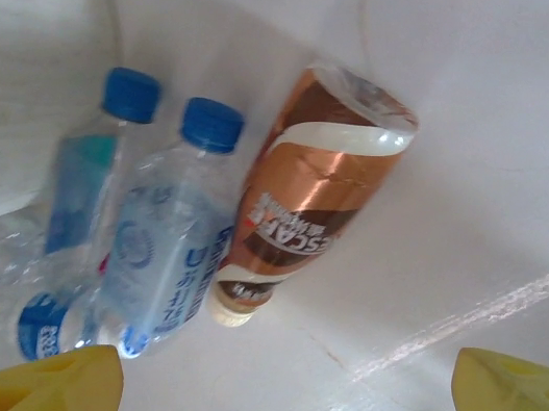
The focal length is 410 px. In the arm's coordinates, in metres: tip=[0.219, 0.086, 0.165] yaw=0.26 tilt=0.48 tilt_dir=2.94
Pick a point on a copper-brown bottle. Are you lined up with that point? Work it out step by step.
Copper-brown bottle: at (317, 179)
Where the gripper would land: (400, 222)
Gap right in the image ≈ -0.027 m
Gap up in the image ≈ 0.030 m
Image right, in the arm's axes = (cos(yaw), sin(yaw)) = (cos(0.26), sin(0.26)) = (0.966, 0.257)
Image up, in the arm's axes = (-sin(yaw), cos(yaw)) = (-0.257, 0.966)
Move = gap right × image right + gap up × image up = -0.027 × (0.966, 0.257) + 0.030 × (-0.257, 0.966) = (-0.034, 0.022) m
Goal = tip + move = (0.219, 0.086) + (-0.034, 0.022) = (0.185, 0.108) m
Length of the move = √((-0.034)² + 0.022²) = 0.040 m
Lined up (within 0.02 m)? 0.040 ≥ 0.02, so no
